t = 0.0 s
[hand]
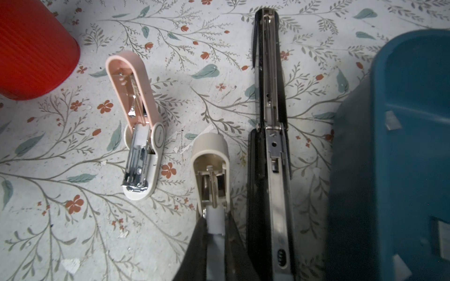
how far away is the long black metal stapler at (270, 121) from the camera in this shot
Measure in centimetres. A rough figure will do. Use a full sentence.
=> The long black metal stapler at (270, 121) is at a depth of 13 centimeters.
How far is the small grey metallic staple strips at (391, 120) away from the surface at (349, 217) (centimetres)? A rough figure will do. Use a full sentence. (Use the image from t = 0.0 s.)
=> From the small grey metallic staple strips at (391, 120) to the surface at (349, 217) it is 12 centimeters.
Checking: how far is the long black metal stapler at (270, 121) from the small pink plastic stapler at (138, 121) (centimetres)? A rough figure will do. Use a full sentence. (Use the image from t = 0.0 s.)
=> Taking depth into account, the long black metal stapler at (270, 121) and the small pink plastic stapler at (138, 121) are 11 centimeters apart.
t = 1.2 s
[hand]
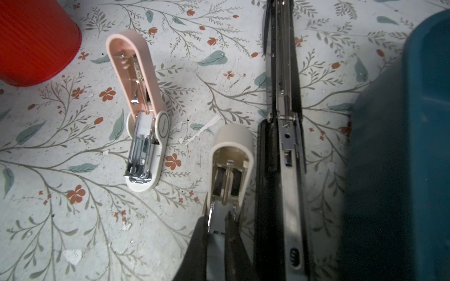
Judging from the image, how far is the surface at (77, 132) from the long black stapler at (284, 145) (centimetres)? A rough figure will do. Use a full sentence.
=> The distance from the surface at (77, 132) to the long black stapler at (284, 145) is 19 centimeters.
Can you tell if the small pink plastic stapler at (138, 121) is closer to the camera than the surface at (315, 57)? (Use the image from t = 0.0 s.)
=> Yes.
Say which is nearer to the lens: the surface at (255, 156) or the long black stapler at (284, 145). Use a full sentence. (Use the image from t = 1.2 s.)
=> For the surface at (255, 156) versus the long black stapler at (284, 145), closer to the camera is the long black stapler at (284, 145).
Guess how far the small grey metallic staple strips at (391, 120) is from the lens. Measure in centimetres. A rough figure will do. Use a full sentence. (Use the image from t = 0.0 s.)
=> Measured from the camera, the small grey metallic staple strips at (391, 120) is 15 centimeters away.
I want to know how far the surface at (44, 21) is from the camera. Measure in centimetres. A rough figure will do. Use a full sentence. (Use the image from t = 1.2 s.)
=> Seen from the camera, the surface at (44, 21) lies at a depth of 16 centimeters.
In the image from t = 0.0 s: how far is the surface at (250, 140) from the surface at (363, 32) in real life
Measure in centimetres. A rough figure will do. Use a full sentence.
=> distance from the surface at (363, 32) to the surface at (250, 140) is roughly 20 centimeters
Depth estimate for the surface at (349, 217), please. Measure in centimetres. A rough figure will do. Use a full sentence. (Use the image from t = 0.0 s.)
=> The surface at (349, 217) sits 10 centimeters from the camera.
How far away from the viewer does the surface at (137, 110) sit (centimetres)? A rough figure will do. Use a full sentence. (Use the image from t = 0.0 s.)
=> The distance between the camera and the surface at (137, 110) comes out to 13 centimeters.
